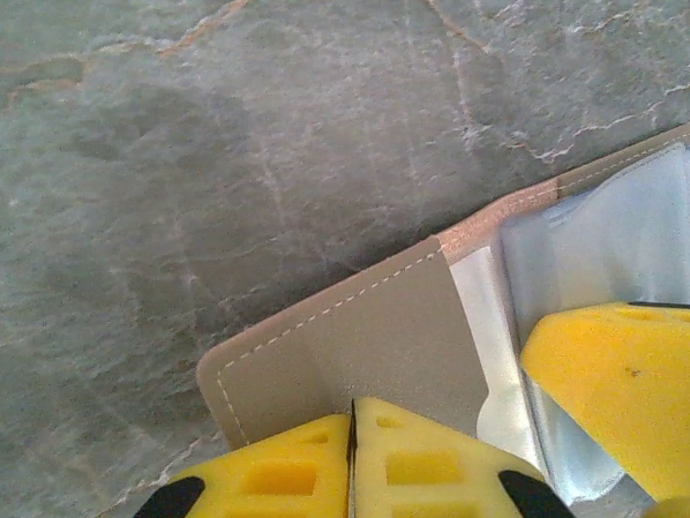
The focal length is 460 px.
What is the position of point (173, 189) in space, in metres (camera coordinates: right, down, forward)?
(-0.034, -0.014, 0.091)

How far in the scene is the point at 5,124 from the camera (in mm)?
79

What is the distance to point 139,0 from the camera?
0.267 ft

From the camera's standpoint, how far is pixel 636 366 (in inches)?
4.19

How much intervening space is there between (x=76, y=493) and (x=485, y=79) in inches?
5.20

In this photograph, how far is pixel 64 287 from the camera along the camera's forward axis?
3.45 inches

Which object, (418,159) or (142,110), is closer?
(142,110)

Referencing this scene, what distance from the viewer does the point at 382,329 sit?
0.321ft

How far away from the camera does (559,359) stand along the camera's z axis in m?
0.115

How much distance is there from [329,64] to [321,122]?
0.040 feet

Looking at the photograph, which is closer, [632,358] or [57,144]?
[57,144]

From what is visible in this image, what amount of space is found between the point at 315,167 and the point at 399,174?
0.82 inches

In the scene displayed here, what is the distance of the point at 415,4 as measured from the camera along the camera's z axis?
99mm

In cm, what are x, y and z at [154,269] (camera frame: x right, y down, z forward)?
(-3.9, 0.2, 9.3)

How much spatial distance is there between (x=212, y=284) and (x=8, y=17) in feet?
0.191

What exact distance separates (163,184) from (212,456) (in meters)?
0.064

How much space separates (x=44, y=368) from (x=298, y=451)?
0.056 meters

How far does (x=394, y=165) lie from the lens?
0.106m

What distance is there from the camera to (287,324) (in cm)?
8.9

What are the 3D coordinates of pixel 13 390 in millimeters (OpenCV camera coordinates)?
(-65, 26, 89)
